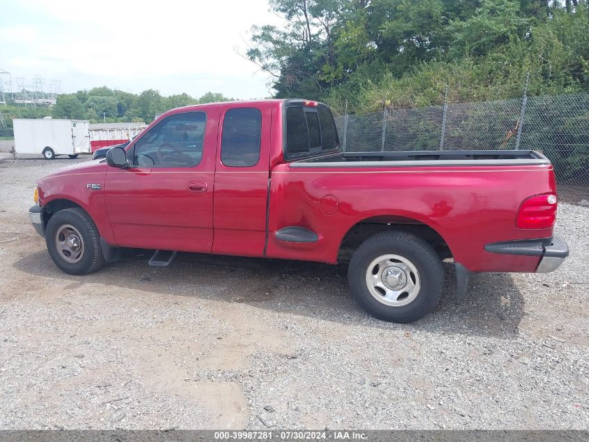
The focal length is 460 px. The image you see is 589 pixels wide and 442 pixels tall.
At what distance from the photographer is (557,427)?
274 centimetres

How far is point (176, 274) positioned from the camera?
560 cm

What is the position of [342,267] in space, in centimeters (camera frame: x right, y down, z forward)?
(61, 59, 578)

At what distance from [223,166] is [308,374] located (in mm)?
2283

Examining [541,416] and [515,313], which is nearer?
[541,416]

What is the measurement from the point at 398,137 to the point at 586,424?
12.6m

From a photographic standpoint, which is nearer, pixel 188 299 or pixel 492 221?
pixel 492 221

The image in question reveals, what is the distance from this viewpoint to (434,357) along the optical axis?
11.7ft

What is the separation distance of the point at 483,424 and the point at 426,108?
11839 mm

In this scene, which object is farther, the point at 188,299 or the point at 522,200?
the point at 188,299

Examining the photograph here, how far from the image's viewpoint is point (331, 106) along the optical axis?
22.4 m

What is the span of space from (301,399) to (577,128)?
10.3 m

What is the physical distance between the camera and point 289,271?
5598 millimetres

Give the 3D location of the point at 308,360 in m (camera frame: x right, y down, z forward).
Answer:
(0.11, 1.08, 3.53)

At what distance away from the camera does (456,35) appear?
16.4 m

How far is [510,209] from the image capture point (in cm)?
363

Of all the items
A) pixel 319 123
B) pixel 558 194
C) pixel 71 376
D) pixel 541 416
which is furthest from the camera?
pixel 558 194

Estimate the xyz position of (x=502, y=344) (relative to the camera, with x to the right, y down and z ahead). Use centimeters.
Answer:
(171, 102, 375)

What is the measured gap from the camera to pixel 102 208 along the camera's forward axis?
5.22 meters

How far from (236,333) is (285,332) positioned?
17.2 inches

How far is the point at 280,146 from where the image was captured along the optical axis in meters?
4.52

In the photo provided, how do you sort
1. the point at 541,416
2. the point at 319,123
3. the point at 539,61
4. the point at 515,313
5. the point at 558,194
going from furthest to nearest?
the point at 539,61 > the point at 558,194 > the point at 319,123 > the point at 515,313 > the point at 541,416

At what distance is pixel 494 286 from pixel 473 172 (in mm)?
1836
